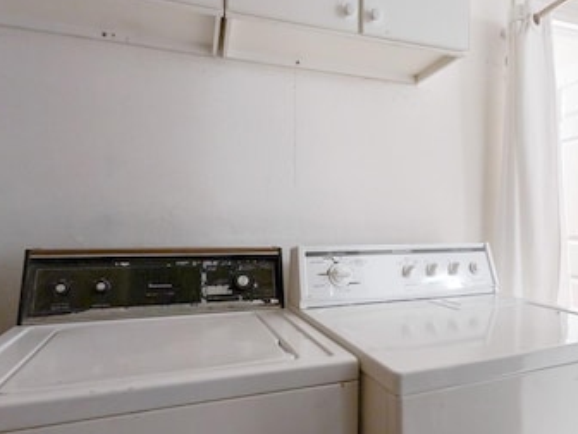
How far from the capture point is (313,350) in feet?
2.88

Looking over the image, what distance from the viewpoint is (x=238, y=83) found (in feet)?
4.94

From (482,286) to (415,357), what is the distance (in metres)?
0.80

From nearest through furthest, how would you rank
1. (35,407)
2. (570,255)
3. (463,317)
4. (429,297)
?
1. (35,407)
2. (463,317)
3. (429,297)
4. (570,255)

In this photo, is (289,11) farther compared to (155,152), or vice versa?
(155,152)

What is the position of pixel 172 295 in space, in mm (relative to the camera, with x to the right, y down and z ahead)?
(-317, 221, 1239)

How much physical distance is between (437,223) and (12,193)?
57.7 inches

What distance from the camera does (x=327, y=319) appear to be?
1.11 meters

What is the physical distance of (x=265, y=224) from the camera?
1518 mm

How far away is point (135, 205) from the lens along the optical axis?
142 cm

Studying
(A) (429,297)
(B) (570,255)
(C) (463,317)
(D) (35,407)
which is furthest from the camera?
(B) (570,255)

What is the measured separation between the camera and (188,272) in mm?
1269

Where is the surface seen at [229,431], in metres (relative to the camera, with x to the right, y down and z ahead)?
(-0.10, 0.36, 0.73)

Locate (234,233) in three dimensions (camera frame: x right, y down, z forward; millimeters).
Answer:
(-176, 57, 1491)

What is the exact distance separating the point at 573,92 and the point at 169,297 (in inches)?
94.7

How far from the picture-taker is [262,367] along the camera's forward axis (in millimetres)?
767

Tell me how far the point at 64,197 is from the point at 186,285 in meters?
0.47

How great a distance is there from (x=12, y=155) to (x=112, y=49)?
1.42 ft

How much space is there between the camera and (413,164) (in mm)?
1689

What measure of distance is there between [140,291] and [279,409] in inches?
24.5

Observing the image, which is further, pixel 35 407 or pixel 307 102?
pixel 307 102

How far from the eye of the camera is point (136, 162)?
143cm

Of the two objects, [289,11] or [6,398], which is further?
[289,11]
